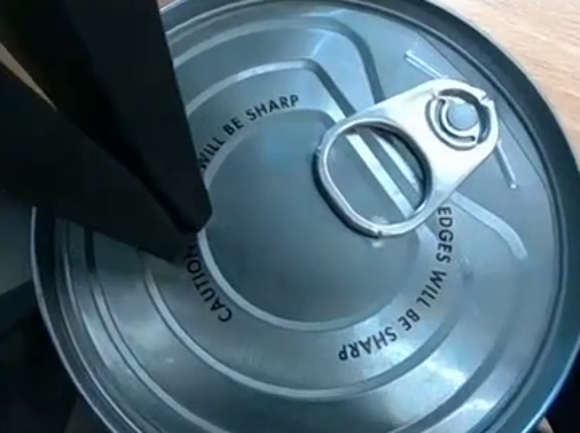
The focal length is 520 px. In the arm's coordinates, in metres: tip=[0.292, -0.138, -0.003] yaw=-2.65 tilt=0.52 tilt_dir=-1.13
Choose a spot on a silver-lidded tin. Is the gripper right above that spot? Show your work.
Silver-lidded tin: at (344, 350)
Where the gripper would land: (313, 285)
Offset right in the image ≈ 0.001 m
Offset up in the image ≈ -0.009 m
Image right, in the arm's axes = (cos(yaw), sin(yaw)) = (cos(-2.65), sin(-2.65)) = (-0.882, -0.472)
Image up, in the arm's axes = (-sin(yaw), cos(yaw)) = (0.472, -0.882)
Move = offset right × image right + offset up × image up = 0.001 × (-0.882, -0.472) + (-0.009) × (0.472, -0.882) = (-0.005, 0.007) m
New position = tip + move = (0.292, -0.138) + (-0.005, 0.007) = (0.287, -0.131) m
Length of the move = √((-0.005)² + 0.007²) = 0.009 m
Lined up (within 0.02 m)? 0.009 < 0.02, so yes
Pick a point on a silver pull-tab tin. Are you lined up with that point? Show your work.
Silver pull-tab tin: at (441, 116)
Where the gripper would land: (313, 285)
Offset right in the image ≈ 0.017 m
Offset up in the image ≈ 0.027 m
Image right, in the arm's axes = (cos(yaw), sin(yaw)) = (cos(-2.65), sin(-2.65)) = (-0.882, -0.472)
Image up, in the arm's axes = (-sin(yaw), cos(yaw)) = (0.472, -0.882)
Move = offset right × image right + offset up × image up = 0.017 × (-0.882, -0.472) + 0.027 × (0.472, -0.882) = (-0.002, -0.032) m
New position = tip + move = (0.292, -0.138) + (-0.002, -0.032) = (0.290, -0.170) m
Length of the move = √((-0.002)² + (-0.032)²) = 0.032 m
Lined up (within 0.02 m)? 0.032 ≥ 0.02, so no
